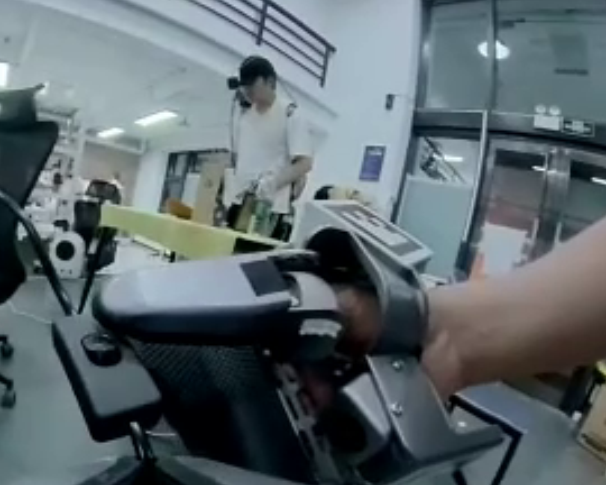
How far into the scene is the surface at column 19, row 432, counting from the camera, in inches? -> Maybe 26.2 inches.
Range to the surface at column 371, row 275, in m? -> It's about 0.169 meters away.
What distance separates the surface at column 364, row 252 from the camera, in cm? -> Around 17.4 centimeters.
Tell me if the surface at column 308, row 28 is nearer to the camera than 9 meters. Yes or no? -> yes
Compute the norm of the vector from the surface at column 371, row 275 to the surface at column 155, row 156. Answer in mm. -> Roughly 6456 millimeters in a straight line.
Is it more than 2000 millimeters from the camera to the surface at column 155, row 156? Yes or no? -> yes
